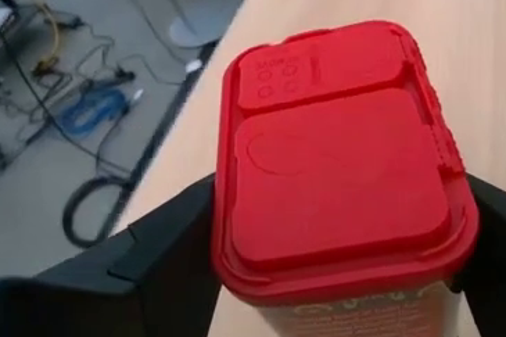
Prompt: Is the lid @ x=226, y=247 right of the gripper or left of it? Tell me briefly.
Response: Left, no doubt.

